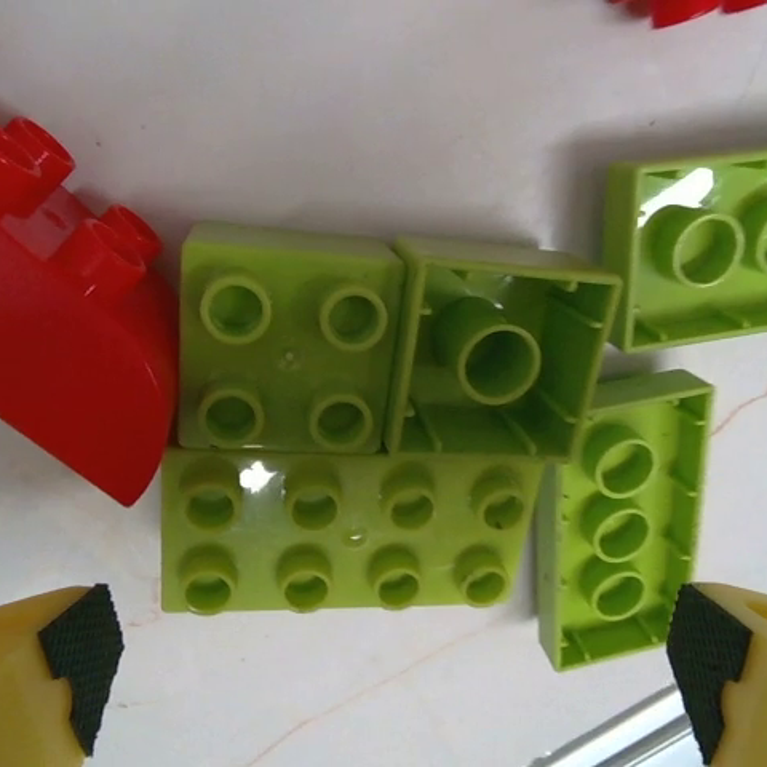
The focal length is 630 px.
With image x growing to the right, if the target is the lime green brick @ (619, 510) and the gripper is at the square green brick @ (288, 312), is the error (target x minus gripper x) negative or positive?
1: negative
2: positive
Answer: 2: positive
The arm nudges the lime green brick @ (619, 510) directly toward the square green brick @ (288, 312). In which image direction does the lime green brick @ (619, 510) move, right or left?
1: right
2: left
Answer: 2: left
